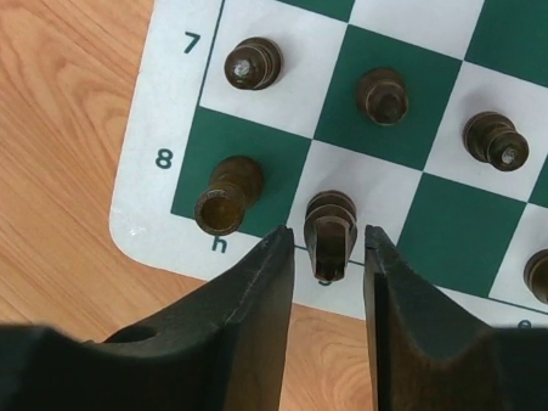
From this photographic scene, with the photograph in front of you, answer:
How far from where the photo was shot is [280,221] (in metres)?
0.175

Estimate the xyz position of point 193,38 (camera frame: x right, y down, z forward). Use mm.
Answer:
(-24, -50, 158)

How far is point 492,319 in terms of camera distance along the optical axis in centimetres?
17.9

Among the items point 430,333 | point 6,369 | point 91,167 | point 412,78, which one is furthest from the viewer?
point 91,167

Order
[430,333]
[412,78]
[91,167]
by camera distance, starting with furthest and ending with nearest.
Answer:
[91,167] → [412,78] → [430,333]

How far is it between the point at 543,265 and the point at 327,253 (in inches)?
3.07

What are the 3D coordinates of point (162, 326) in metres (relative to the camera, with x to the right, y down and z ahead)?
(-0.016, 0.017, 0.081)

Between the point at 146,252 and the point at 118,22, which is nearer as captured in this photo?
the point at 118,22

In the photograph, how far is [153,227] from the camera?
0.590ft

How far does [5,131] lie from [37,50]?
28 millimetres

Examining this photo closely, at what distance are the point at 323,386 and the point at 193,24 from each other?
0.436 feet

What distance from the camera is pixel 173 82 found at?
163 millimetres

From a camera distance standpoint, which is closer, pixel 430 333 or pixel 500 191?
pixel 430 333

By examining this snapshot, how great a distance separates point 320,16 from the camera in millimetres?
152

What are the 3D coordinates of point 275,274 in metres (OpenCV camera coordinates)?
(0.001, 0.014, 0.112)

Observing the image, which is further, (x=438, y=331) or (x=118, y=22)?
(x=118, y=22)

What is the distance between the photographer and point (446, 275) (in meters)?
0.175

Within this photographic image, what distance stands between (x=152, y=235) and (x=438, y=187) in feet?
0.313

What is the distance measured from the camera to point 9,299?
0.196 metres

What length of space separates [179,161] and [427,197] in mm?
81

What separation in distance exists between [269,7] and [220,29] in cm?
1.6

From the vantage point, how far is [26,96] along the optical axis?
6.74 inches

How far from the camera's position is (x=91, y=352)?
44mm
